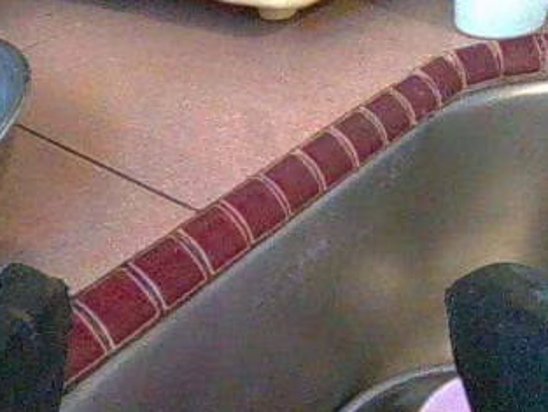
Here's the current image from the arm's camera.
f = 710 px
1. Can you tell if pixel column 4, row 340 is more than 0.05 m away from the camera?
yes
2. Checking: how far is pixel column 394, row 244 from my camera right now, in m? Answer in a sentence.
The camera is separated from pixel column 394, row 244 by 0.281 m.
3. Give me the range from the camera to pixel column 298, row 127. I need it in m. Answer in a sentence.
Pixel column 298, row 127 is at a depth of 0.260 m.
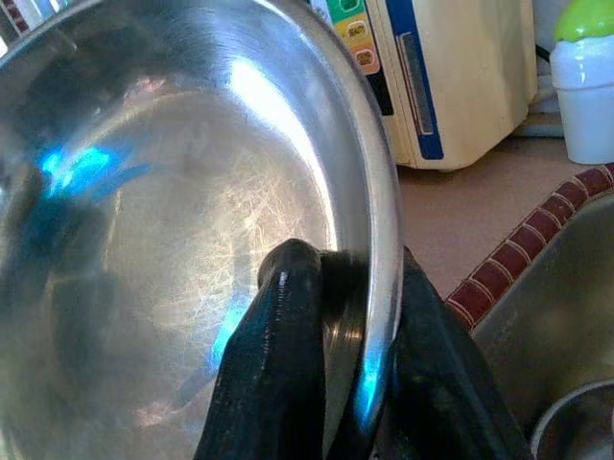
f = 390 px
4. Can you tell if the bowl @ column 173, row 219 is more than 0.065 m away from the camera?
yes
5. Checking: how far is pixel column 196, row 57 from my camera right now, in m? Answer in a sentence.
The camera is separated from pixel column 196, row 57 by 0.129 m.
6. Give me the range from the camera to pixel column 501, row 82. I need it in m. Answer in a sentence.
Pixel column 501, row 82 is at a depth of 0.270 m.
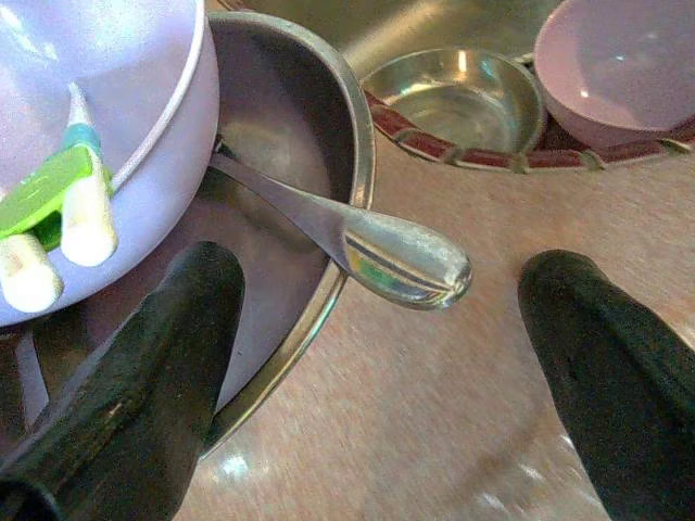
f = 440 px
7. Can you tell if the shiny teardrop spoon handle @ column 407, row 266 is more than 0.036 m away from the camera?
yes
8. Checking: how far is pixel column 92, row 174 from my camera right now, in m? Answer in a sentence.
The camera is separated from pixel column 92, row 174 by 0.085 m.
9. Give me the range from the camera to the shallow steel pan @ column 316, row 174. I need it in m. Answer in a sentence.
The shallow steel pan @ column 316, row 174 is at a depth of 0.143 m.
